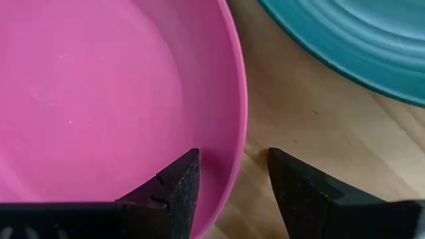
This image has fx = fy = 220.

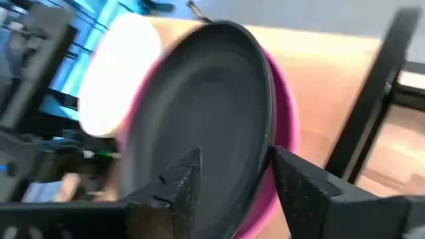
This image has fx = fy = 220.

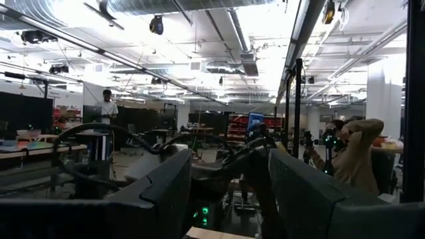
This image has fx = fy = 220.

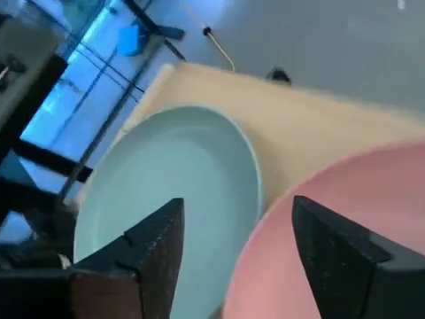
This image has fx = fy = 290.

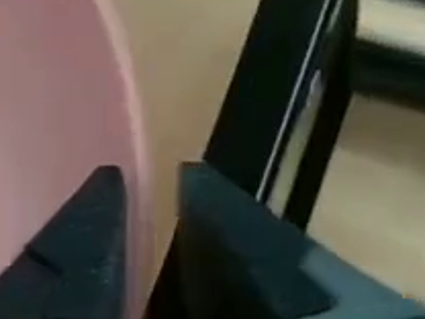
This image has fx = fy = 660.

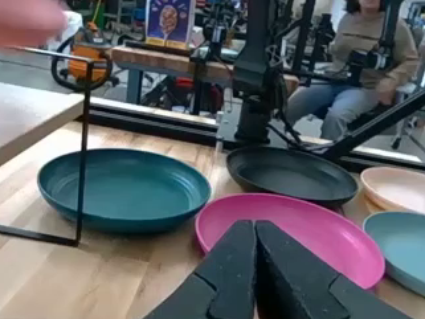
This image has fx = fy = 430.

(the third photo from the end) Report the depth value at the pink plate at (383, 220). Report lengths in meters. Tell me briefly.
Roughly 0.145 m.
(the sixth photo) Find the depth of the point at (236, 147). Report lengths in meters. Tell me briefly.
0.768 m from the camera.
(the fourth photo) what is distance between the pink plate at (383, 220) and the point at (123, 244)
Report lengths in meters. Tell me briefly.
Roughly 0.133 m in a straight line.
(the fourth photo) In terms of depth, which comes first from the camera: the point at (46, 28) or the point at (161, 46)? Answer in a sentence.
The point at (46, 28) is nearer.
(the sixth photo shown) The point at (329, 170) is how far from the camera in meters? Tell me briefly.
0.690 m, roughly.
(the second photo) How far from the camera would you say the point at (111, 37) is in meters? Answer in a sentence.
Its depth is about 0.344 m.
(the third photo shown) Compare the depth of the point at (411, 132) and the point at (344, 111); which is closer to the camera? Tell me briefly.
The point at (411, 132), I think.
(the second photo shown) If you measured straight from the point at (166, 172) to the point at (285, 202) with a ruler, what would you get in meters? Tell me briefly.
approx 0.051 m
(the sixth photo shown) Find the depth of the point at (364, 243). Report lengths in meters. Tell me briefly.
Estimated at 0.478 m.
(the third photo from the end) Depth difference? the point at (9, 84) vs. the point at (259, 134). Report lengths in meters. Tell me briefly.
0.388 m.
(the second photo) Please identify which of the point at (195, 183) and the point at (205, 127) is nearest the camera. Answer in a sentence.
The point at (195, 183) is the nearer one.
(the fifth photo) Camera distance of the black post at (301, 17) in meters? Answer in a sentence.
That's 0.121 m.
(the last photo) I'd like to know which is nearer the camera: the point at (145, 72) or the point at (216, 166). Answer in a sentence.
The nearer one is the point at (216, 166).
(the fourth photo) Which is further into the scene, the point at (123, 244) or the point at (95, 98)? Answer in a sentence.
The point at (95, 98) is deeper.
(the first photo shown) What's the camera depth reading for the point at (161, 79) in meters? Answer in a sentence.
The depth is 0.113 m.
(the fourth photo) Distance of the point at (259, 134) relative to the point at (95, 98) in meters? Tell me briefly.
Straight line: 2.532 m.
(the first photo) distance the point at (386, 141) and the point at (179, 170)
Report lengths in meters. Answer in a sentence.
My estimate is 0.096 m.
